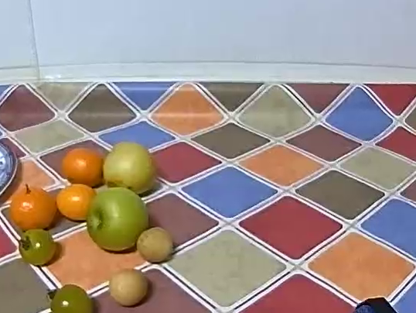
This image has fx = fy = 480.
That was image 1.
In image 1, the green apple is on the left.
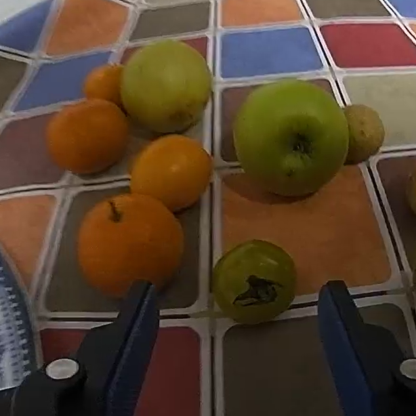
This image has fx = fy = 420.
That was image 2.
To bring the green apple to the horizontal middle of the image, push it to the left.
